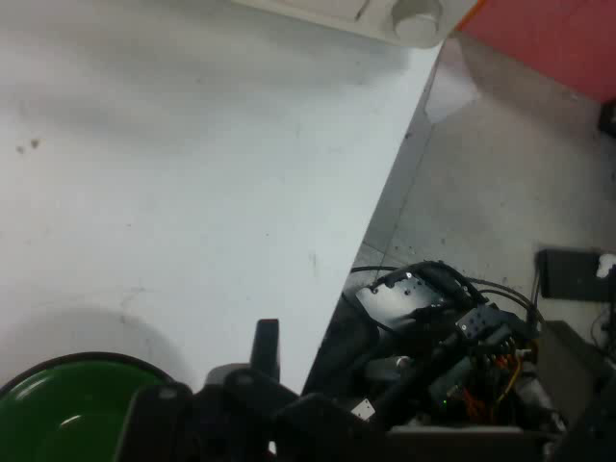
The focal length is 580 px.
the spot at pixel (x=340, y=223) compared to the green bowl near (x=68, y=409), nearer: green bowl near (x=68, y=409)
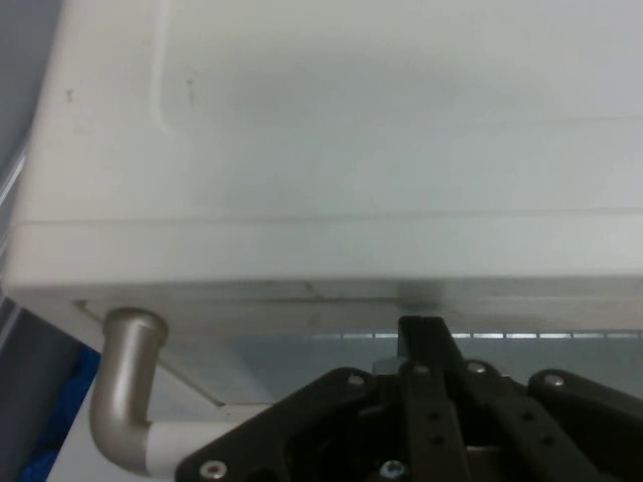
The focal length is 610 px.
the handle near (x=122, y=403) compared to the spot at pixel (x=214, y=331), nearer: handle near (x=122, y=403)
